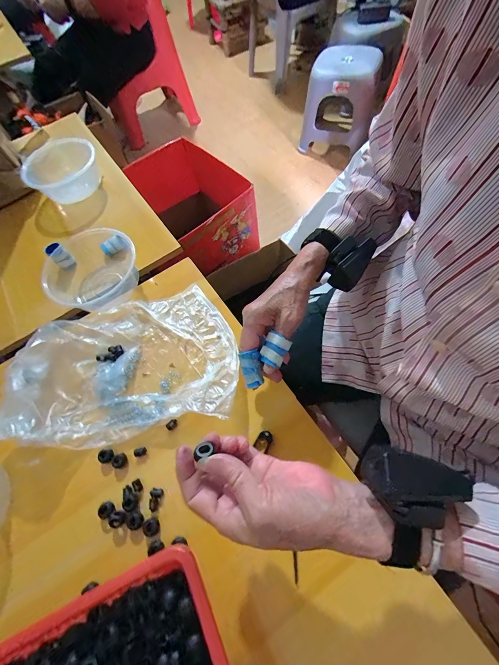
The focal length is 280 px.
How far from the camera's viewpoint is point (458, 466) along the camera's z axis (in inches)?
12.73

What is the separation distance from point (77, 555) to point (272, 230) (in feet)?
3.73

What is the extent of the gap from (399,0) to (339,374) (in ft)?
6.64

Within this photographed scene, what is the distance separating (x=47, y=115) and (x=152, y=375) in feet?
3.83

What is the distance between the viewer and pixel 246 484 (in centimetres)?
20.6

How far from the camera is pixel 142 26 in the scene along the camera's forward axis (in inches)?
47.07

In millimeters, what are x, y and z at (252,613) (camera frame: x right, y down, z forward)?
(3, 281, 282)

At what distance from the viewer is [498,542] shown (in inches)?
7.48

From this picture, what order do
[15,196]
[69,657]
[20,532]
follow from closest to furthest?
[69,657] < [20,532] < [15,196]

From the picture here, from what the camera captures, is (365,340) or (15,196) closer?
(365,340)

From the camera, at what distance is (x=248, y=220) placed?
85.1cm

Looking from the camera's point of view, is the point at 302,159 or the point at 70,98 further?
the point at 302,159

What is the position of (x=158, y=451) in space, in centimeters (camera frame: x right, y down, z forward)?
(-11.5, 15.1, 35.5)

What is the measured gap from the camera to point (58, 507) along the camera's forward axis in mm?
337

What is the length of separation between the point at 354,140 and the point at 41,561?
150.9 centimetres

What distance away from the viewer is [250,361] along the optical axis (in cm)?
30.4

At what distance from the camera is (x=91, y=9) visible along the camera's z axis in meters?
1.06

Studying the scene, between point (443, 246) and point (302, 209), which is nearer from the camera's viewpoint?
point (443, 246)

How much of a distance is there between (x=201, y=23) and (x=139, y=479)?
110.59 inches

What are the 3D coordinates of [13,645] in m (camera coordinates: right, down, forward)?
(-0.194, 0.257, 0.231)

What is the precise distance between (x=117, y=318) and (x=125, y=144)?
1.36 metres

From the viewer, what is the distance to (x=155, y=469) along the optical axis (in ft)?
1.14

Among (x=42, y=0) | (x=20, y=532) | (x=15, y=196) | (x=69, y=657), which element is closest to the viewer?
(x=69, y=657)
